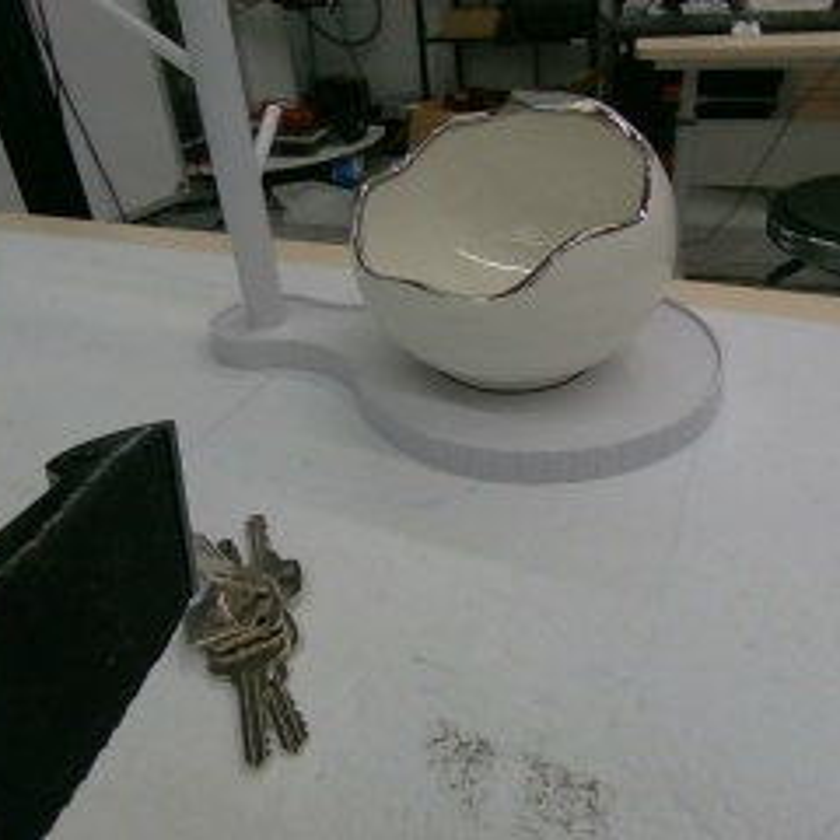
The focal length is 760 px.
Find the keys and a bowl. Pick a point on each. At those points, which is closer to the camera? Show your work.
Keys: at (246, 631), depth ≈ 22.9 cm
Bowl: at (516, 246), depth ≈ 36.8 cm
Comparison: 22.9 < 36.8
Closer: keys
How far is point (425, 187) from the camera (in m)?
0.35
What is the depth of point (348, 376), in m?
0.36
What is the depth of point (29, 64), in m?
1.28
